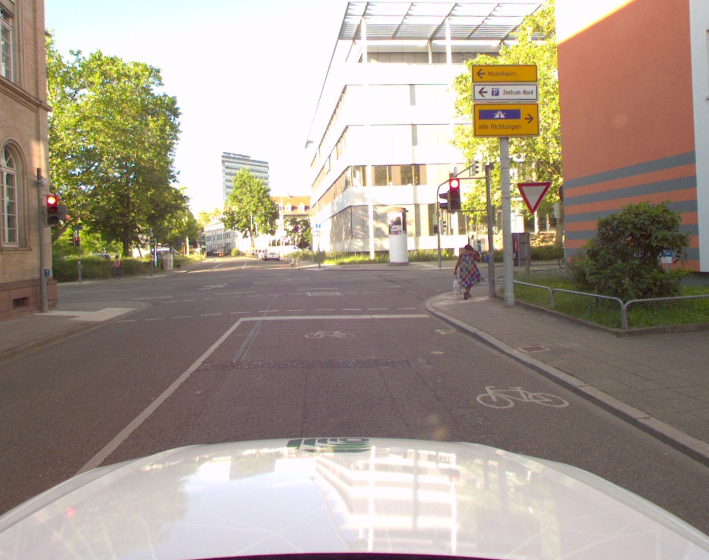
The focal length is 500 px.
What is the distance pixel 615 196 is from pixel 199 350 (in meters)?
12.8

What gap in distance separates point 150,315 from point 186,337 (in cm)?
460

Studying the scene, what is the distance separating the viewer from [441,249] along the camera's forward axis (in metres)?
42.0

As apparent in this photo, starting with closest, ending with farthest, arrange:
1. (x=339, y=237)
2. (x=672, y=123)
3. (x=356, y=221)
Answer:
(x=672, y=123) < (x=356, y=221) < (x=339, y=237)

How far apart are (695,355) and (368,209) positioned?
1632 inches

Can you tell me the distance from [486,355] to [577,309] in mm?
3192

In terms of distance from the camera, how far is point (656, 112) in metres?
13.3

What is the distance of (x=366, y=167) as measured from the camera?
154 ft

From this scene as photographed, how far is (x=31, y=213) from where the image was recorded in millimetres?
13489

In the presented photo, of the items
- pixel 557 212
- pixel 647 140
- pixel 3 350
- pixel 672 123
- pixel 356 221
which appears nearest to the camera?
pixel 3 350

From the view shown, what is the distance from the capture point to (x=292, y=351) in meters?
7.70

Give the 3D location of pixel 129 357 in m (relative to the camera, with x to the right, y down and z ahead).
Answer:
(-3.53, 1.18, 7.75)

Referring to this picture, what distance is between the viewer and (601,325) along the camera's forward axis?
8429 millimetres

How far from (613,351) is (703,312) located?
2.61m

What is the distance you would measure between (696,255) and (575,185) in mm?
5088

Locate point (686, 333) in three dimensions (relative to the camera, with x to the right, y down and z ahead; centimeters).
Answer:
(480, 75, 775)

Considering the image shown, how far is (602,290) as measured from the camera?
31.6 ft

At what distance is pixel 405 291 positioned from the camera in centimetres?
1718

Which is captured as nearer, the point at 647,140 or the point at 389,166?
the point at 647,140

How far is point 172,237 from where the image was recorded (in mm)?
57529

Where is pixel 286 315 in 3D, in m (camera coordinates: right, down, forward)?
(-1.61, 0.80, 11.57)

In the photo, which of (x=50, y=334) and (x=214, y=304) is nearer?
(x=50, y=334)

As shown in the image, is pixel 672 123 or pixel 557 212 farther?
pixel 557 212
